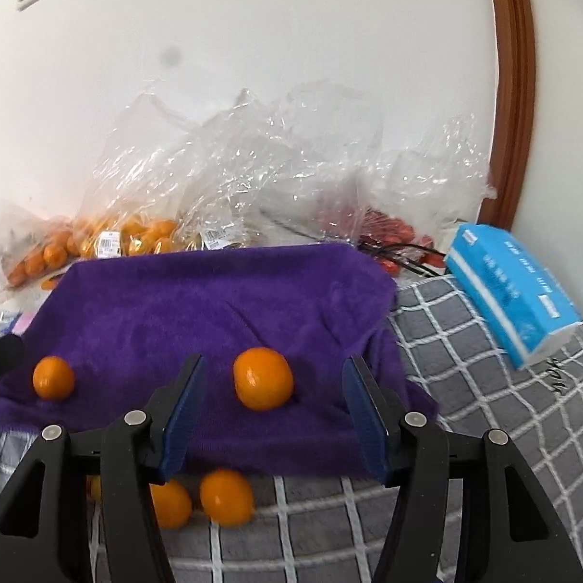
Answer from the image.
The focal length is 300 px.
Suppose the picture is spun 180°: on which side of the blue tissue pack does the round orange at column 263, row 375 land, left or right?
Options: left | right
right

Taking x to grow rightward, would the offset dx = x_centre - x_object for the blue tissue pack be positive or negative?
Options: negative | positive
negative

